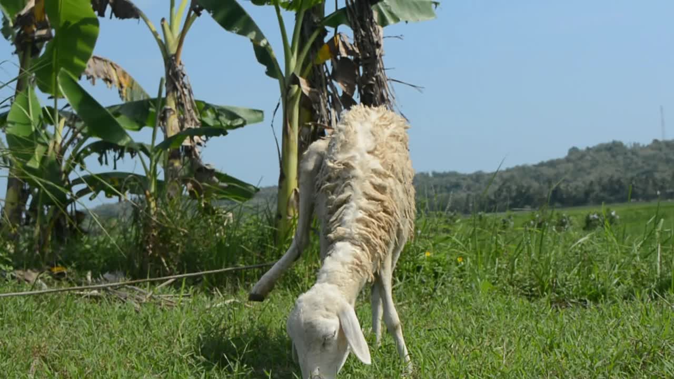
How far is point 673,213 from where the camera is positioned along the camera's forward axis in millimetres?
9922

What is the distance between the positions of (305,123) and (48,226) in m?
3.41

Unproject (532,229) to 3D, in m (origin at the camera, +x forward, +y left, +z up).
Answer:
(7.57, -2.20, -0.45)

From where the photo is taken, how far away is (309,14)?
7551 millimetres

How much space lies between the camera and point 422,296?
6.46 meters

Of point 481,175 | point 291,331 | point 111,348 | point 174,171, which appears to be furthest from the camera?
point 481,175

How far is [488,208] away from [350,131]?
417cm

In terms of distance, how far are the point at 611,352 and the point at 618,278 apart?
2538mm

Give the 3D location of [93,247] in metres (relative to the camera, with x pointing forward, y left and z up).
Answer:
(8.28, 2.99, -0.71)

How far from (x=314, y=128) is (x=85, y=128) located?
128 inches

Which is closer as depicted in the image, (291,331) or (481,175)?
(291,331)

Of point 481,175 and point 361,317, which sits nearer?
point 361,317

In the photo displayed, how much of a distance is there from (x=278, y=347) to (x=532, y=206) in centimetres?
533

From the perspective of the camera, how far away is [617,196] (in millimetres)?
29047

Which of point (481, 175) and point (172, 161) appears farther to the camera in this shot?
point (481, 175)

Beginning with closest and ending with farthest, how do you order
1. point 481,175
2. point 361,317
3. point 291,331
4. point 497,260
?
point 291,331 < point 361,317 < point 497,260 < point 481,175

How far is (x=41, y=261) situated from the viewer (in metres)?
7.93

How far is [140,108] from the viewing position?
29.2 ft

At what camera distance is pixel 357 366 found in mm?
4188

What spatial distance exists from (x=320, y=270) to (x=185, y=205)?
4.28 m

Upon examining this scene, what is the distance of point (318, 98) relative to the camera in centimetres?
724

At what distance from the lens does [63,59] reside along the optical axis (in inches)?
311

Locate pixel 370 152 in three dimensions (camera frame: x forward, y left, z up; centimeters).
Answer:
(438, -22, 24)
